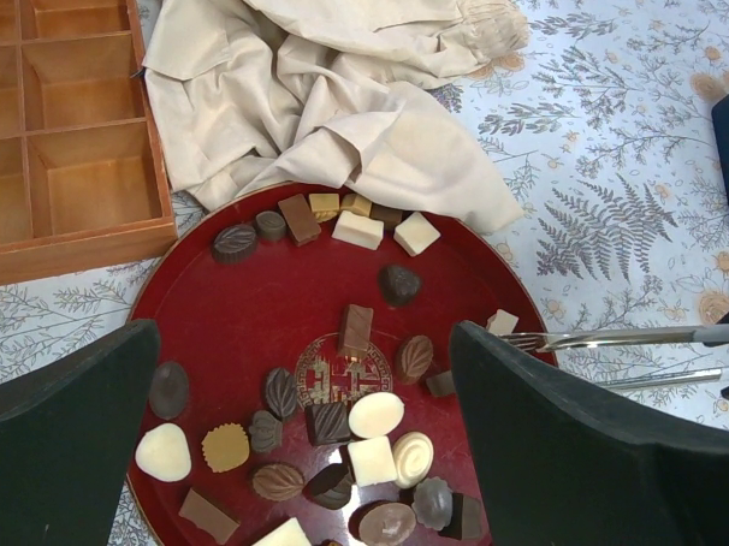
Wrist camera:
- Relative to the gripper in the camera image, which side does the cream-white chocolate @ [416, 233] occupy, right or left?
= right
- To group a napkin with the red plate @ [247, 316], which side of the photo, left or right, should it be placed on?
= left
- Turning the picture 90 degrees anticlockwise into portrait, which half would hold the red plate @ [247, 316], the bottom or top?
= bottom
